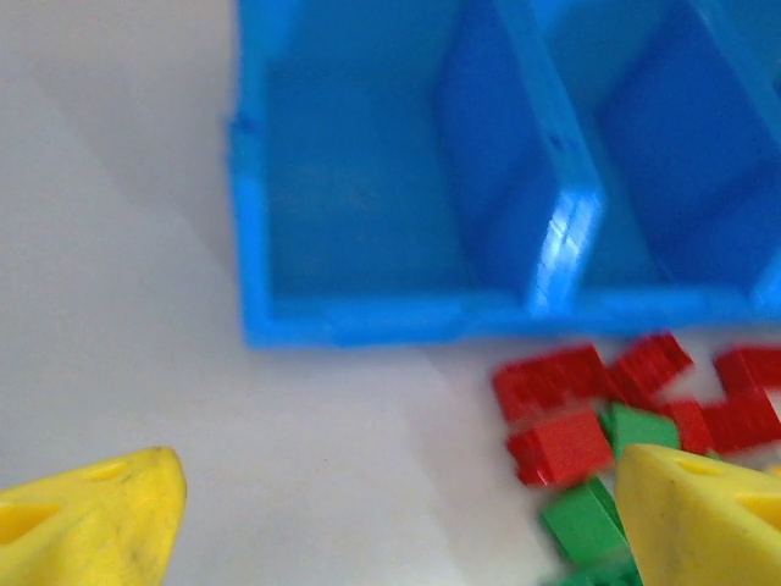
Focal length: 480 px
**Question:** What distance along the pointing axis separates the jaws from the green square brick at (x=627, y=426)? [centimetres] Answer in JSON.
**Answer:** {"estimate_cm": 13.5}

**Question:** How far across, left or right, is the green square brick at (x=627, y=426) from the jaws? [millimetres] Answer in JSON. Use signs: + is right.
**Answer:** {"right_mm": 127}

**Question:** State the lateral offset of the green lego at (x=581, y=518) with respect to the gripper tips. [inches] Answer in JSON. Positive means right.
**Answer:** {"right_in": 3.7}

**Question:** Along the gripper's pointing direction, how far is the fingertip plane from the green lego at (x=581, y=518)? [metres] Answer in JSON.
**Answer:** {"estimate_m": 0.098}

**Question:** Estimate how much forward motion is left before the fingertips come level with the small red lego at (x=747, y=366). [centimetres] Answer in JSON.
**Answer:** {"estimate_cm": 19.0}

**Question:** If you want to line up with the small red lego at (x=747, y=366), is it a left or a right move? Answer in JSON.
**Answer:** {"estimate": "right"}

